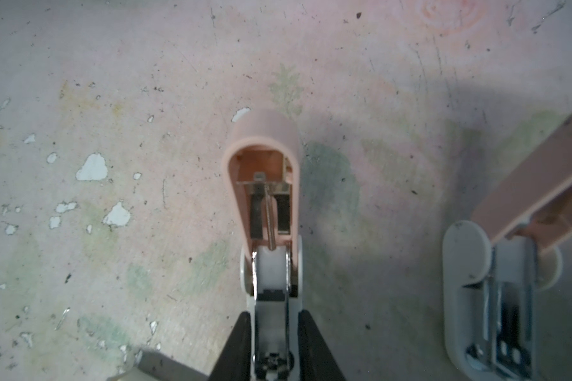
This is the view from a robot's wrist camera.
### Looking at the wrist camera feed, what's the up/down separation between the stapler at x=503, y=261 and the gripper's pointing line? Measure in centimetres.
2.6 centimetres up

### lateral offset of the stapler at x=503, y=261 from the gripper fingers? Measure in centimetres.
9.8 centimetres to the right

### Along the approach direction, how far is the stapler at x=503, y=261 past the fingertips? Measure in centimetres.
Approximately 0.7 centimetres

